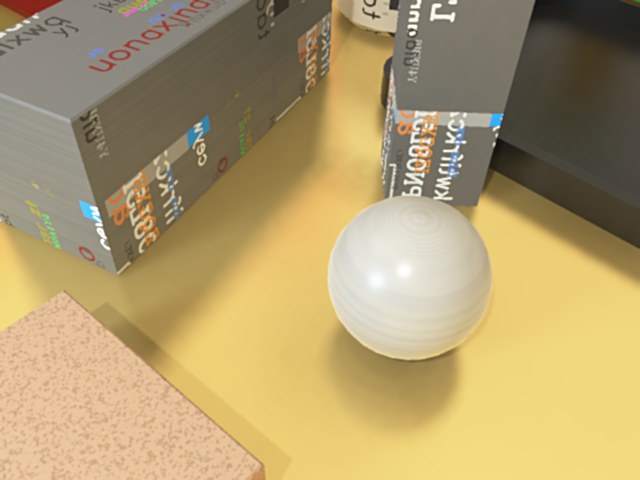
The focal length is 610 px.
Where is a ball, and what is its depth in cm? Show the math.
Pixel: (410, 277)
Edge pixels: (352, 219), (468, 335)
Size in the image = √((468 − 352)² + (335 − 219)²) = 164 px
True size ≈ 5.4 cm
Distance from the camera = focal length × true size / size in the image = 610 × 5.4 / 164 = 20.1 cm
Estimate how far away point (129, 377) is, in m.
0.181
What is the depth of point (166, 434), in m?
0.169
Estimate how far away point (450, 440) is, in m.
0.202
